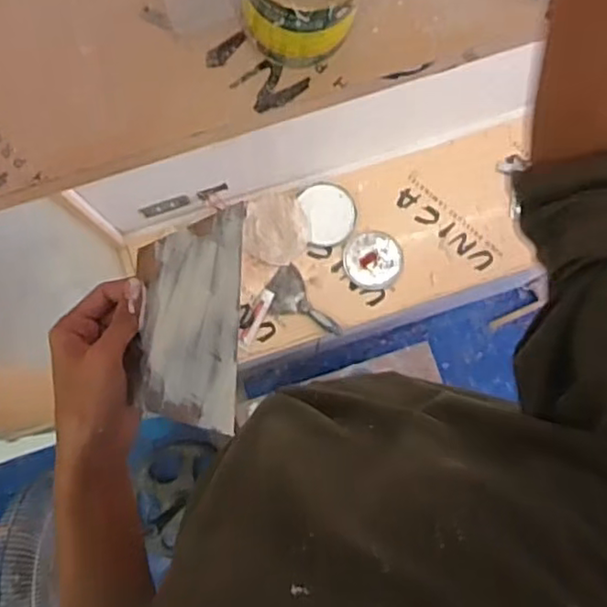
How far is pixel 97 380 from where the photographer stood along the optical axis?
0.414 meters

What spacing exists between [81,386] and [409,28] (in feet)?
1.489

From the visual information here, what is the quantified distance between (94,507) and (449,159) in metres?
1.466

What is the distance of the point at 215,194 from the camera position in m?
1.622

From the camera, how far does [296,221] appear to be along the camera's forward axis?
1707 millimetres

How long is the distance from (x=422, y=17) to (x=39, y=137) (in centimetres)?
38.3

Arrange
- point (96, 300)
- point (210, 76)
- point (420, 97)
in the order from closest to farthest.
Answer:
point (96, 300)
point (210, 76)
point (420, 97)

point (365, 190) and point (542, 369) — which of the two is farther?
point (365, 190)

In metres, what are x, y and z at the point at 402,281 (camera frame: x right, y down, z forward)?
(0.265, -0.060, 1.702)

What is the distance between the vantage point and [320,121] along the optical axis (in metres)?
1.652

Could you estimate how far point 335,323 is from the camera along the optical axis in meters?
1.638

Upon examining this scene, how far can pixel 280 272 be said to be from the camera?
1.704m

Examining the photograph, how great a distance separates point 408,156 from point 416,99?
0.147 m

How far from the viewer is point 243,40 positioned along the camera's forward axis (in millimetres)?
611

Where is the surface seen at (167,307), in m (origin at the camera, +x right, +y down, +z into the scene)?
(-0.093, 0.003, 0.436)

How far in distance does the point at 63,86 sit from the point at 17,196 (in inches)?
4.47

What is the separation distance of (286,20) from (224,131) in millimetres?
132

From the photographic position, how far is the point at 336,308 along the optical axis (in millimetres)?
1681

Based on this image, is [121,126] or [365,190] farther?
[365,190]

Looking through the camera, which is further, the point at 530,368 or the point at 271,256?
the point at 271,256

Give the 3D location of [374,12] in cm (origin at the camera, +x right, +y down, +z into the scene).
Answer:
(6.9, -28.1, 61.7)

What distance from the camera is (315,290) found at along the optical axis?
1.692m

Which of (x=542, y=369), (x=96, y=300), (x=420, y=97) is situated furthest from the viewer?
(x=420, y=97)
